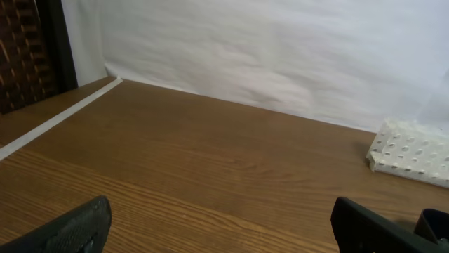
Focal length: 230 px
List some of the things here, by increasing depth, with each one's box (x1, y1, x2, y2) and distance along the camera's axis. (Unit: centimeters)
1. white perforated rack: [366, 119, 449, 188], 40.5 cm
2. white paper sheet: [77, 0, 449, 131], 52.8 cm
3. brown woven screen: [0, 0, 58, 114], 63.6 cm

